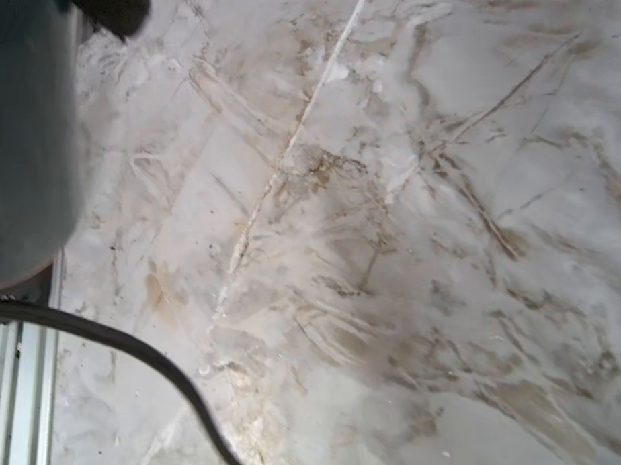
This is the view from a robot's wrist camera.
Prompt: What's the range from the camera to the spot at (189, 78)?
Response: Approx. 0.426 metres.

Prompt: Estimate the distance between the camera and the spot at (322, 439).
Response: Approx. 0.238 metres.

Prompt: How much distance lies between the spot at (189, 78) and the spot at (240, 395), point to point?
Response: Approx. 0.286 metres.

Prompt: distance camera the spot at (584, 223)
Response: Approx. 0.239 metres.

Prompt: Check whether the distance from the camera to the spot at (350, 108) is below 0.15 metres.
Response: No.

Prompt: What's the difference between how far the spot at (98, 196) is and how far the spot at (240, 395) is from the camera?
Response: Approx. 0.140 metres.

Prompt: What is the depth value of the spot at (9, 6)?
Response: Approx. 0.078 metres.

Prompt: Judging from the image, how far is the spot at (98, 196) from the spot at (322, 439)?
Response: Approx. 0.297 metres.

